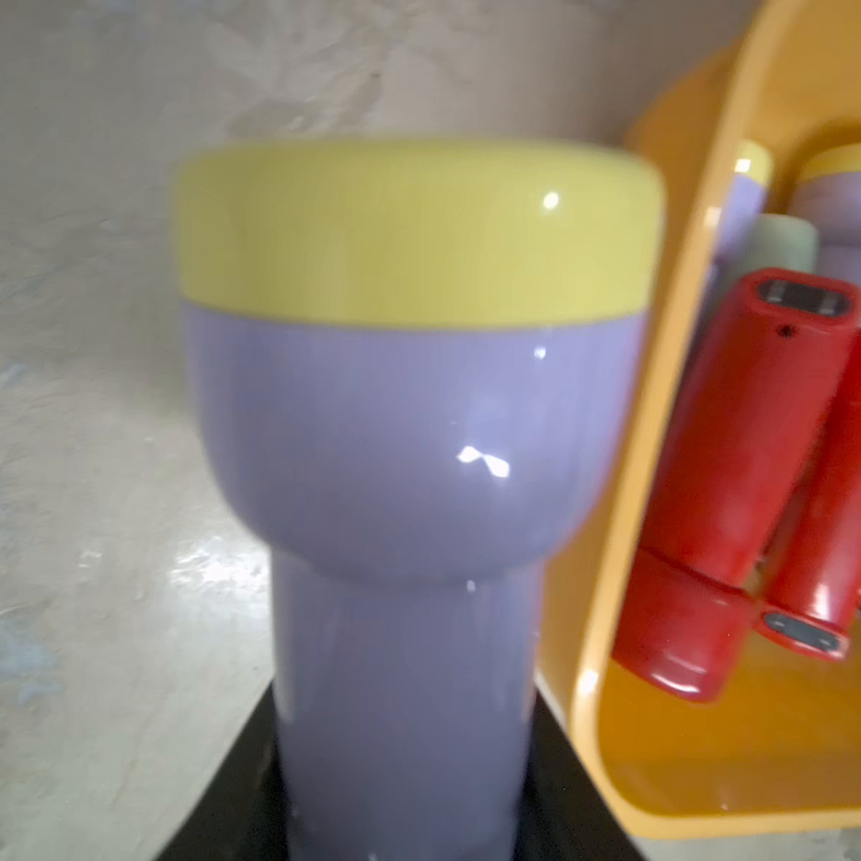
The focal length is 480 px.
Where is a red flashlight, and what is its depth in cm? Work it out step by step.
Location: (758, 389)
Edge pixels: (652, 683), (800, 273)
Size in the image = sqrt((800 - 652)^2 + (683 - 273)^2) = 436 px
Physical size ≈ 12.3 cm
Depth = focal length * physical size / size in the image = 480 * 12.3 / 436 = 13.5 cm
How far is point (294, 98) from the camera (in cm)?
15.6
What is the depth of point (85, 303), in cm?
15.1
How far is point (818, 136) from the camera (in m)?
0.18
